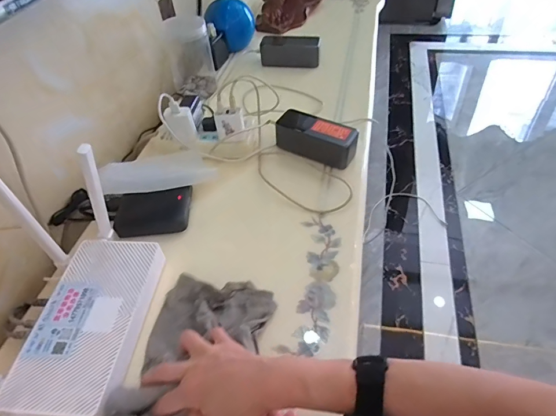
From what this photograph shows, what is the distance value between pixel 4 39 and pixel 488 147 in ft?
5.152

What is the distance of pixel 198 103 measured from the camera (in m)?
0.670

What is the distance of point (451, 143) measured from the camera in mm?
1423

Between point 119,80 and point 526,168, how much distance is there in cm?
136.6

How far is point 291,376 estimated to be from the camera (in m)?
0.306

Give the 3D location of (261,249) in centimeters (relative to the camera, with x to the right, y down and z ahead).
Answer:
(-2.2, 5.6, 51.7)

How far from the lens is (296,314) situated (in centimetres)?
44.8

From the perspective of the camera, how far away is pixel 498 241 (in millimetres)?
1105

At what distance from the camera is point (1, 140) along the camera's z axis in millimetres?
464

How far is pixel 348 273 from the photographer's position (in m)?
0.484

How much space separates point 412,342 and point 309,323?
0.595m

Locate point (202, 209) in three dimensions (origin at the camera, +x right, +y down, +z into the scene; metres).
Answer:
(-0.110, 0.002, 0.564)

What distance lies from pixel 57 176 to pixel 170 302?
0.292m

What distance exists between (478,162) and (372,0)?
0.655 metres

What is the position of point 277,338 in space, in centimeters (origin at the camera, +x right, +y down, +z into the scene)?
(0.0, 14.5, 42.7)

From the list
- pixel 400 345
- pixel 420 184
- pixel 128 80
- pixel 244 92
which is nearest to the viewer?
pixel 128 80

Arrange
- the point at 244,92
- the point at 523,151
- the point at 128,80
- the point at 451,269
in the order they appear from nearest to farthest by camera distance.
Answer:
the point at 128,80, the point at 244,92, the point at 451,269, the point at 523,151

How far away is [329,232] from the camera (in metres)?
0.530

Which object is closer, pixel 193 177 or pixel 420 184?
pixel 193 177

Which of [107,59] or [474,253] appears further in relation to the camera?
[474,253]

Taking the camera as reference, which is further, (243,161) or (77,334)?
(243,161)

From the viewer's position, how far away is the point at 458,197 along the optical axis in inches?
49.18

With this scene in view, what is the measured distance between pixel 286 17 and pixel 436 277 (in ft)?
2.655
